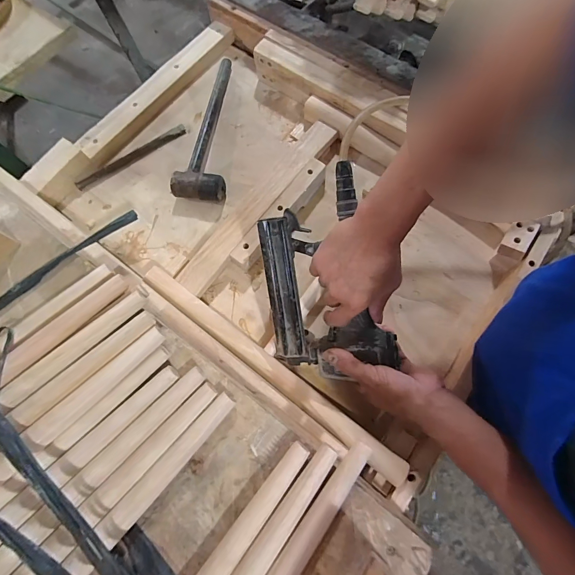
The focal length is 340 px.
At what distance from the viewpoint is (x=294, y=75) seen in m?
0.617

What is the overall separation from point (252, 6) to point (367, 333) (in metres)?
0.674

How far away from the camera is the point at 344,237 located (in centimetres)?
38.4

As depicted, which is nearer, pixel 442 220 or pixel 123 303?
pixel 123 303

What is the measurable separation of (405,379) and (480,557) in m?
1.170

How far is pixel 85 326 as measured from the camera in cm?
36.8

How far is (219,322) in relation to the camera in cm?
51.9

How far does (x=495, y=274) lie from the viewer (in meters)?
0.549

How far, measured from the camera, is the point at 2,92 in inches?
36.52

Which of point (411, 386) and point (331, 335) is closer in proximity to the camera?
point (411, 386)

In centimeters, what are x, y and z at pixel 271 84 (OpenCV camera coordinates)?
(-3.3, -42.0, 68.5)

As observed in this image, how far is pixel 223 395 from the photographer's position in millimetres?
367

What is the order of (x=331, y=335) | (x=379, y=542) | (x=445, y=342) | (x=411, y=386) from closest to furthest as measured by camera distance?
(x=379, y=542) → (x=411, y=386) → (x=331, y=335) → (x=445, y=342)

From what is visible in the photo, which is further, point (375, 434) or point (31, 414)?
point (375, 434)

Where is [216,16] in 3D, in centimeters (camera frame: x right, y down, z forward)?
(-15.2, -58.2, 70.6)

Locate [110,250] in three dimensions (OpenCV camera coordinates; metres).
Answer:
(-0.306, -0.067, 0.609)

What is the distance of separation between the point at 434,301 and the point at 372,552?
0.348m

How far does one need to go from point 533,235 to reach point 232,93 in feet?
2.000

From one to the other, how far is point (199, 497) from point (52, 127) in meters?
2.131

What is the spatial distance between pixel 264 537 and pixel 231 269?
1.204ft

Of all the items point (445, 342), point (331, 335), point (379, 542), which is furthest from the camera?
point (445, 342)

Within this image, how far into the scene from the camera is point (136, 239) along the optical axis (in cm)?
60.9

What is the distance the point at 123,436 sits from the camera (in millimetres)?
361
